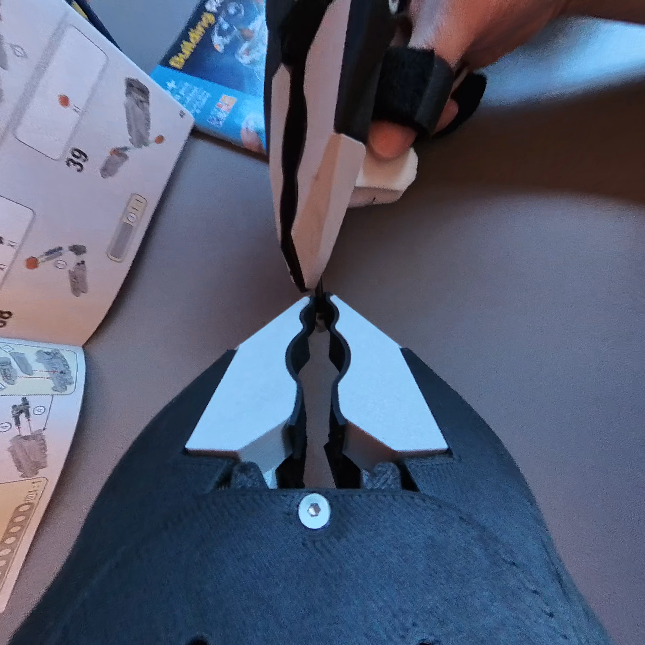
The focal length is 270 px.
Query: is the spot at (178, 280) more distant from the lens than the smooth brown table seen at (488, 314)
Result: Yep.
Query: does the spot at (202, 116) sit closer to the lens than the spot at (13, 355) does
Result: Nope.
Query: Estimate the distance between the camera and the spot at (163, 314).
Result: 18.3 cm.
Query: How far are the smooth brown table seen at (488, 314) and the spot at (202, 116) from each other?
Result: 23.5 cm.
Query: How far does the spot at (10, 417) lie from the point of view of this shot?
Result: 14.6 cm.
Query: From the camera, how far is the spot at (181, 369)?
Result: 17.5 cm.
Query: Estimate how far from the lens the spot at (582, 14) is.
Result: 13.3 cm.
